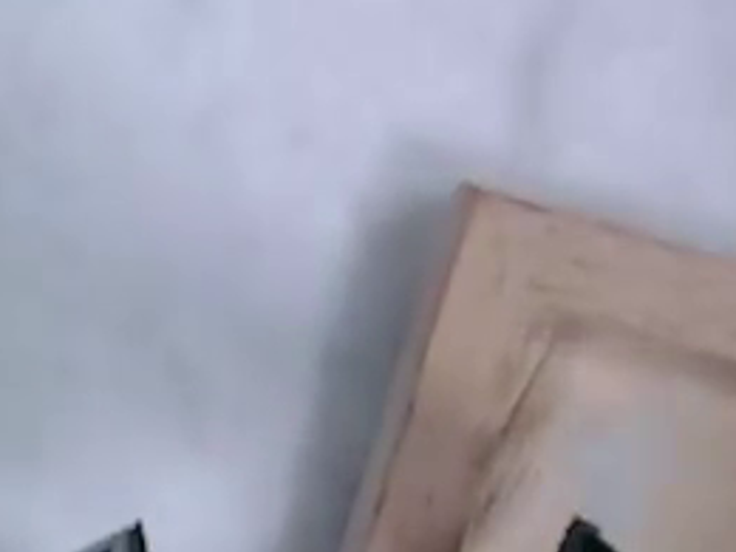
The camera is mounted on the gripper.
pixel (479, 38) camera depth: 5.1 inches.
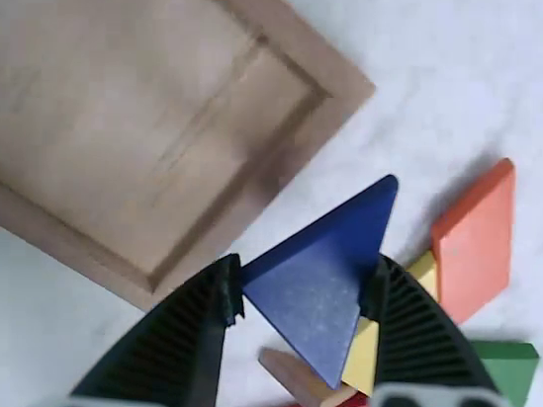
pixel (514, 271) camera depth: 6.4 inches.
